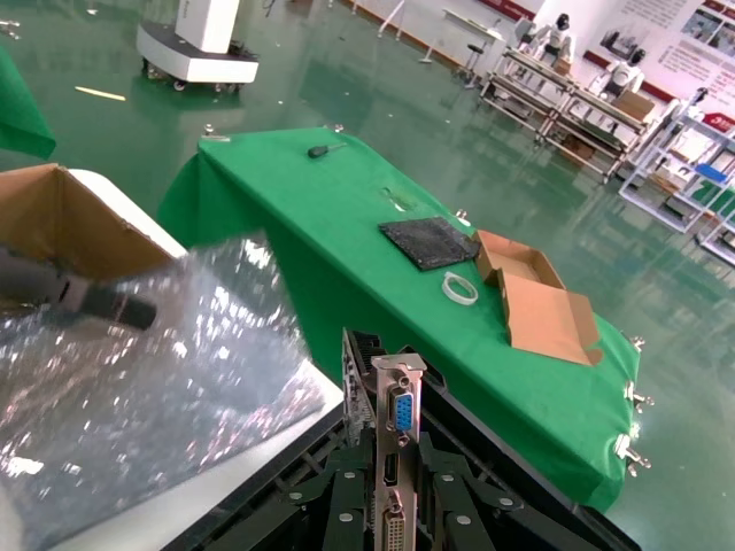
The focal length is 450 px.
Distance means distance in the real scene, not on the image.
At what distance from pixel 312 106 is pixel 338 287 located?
310.0 cm

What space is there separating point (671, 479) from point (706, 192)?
4549 mm

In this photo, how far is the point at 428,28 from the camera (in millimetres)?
6561

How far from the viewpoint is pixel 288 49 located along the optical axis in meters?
4.556

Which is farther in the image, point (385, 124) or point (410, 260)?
point (385, 124)

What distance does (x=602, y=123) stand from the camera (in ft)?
18.621

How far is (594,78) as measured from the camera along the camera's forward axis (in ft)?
19.612

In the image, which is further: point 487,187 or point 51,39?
point 487,187

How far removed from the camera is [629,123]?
17.485ft

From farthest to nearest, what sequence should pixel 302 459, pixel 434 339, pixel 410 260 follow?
pixel 410 260 → pixel 434 339 → pixel 302 459

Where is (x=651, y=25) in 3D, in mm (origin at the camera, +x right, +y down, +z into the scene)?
(3492, -3134, 5513)

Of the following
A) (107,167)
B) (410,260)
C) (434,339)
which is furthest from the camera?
(107,167)

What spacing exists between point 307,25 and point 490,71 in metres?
2.572

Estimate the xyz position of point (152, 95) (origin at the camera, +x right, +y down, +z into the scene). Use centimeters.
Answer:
(-133.2, -111.9, 273.0)

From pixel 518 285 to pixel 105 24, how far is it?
3.651 metres

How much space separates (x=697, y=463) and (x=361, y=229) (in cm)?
225.1

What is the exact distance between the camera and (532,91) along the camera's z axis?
19.714 feet

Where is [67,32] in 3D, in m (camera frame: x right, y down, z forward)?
(-1.969, -1.600, 2.895)

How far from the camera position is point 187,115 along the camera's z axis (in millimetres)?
2728

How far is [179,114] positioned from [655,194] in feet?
18.333

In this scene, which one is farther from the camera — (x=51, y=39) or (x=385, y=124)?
(x=385, y=124)

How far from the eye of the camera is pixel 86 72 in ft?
8.548

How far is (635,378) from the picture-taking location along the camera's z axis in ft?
3.642
